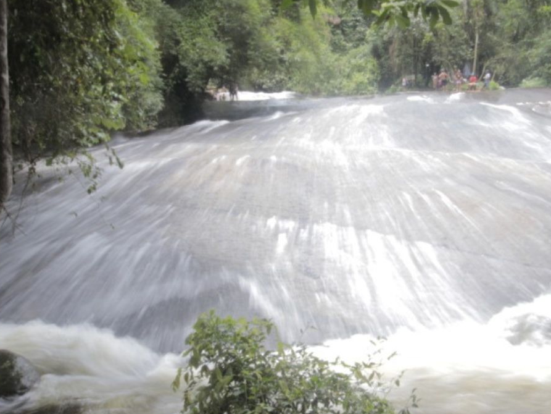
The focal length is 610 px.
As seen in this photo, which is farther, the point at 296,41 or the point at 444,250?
the point at 296,41

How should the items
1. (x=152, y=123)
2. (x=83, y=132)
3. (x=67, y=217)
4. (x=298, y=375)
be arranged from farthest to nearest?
(x=152, y=123) → (x=67, y=217) → (x=83, y=132) → (x=298, y=375)

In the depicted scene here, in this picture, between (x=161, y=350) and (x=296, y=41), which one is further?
(x=296, y=41)

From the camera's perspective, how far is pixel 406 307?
6.93 metres

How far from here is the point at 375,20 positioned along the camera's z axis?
3177 mm

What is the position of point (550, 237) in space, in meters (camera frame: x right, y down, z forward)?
(3.79, 0.42, 8.01)

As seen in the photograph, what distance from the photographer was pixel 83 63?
6.14 m

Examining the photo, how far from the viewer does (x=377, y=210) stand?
28.5ft

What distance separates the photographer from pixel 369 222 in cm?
839

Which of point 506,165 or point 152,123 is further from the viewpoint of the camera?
point 152,123

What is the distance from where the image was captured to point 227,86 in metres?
17.5

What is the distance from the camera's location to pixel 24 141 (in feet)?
21.5

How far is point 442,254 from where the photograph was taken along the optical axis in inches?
304

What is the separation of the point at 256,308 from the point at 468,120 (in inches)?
316

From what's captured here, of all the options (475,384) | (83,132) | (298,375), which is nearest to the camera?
(298,375)

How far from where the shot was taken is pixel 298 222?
8.40 metres

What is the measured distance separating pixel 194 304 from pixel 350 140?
614 centimetres

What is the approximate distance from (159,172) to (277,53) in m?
7.45

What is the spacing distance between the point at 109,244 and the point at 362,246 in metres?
3.29

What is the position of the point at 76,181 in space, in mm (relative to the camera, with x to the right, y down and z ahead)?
(-3207, -422, 10445)

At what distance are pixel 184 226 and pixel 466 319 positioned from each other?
12.6 ft

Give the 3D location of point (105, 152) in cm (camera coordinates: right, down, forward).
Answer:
(-298, -97, 1134)

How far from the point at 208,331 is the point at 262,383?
381 mm
